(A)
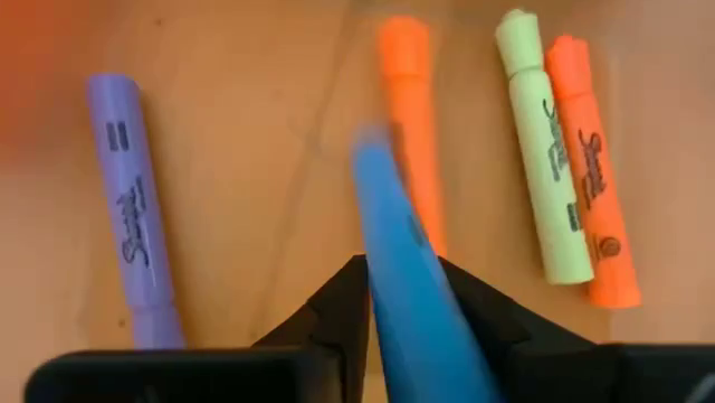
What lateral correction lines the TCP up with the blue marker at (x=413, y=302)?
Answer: Right: 0.1 centimetres
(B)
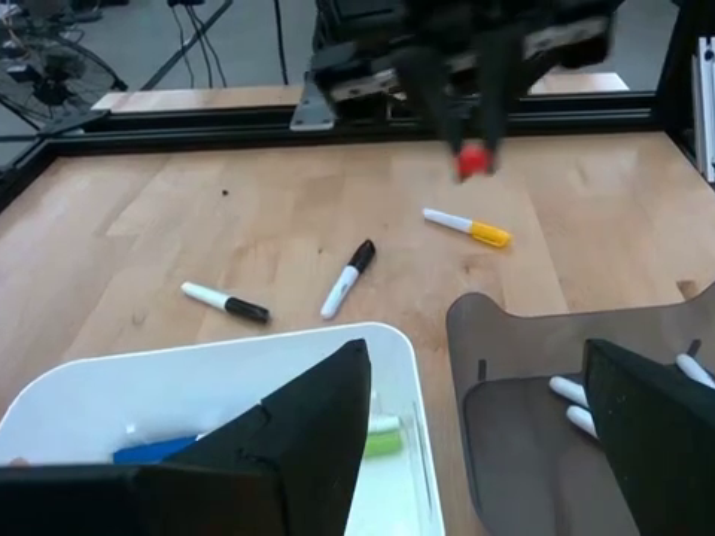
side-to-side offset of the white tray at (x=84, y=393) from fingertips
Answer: Left: 19.2 centimetres
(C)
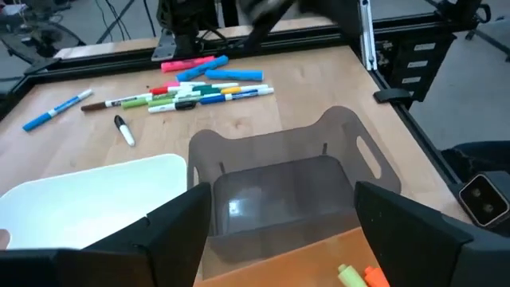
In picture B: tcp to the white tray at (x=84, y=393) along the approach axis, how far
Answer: 11.7 centimetres
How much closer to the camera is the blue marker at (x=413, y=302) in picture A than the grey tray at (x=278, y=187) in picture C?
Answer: 25.9 centimetres
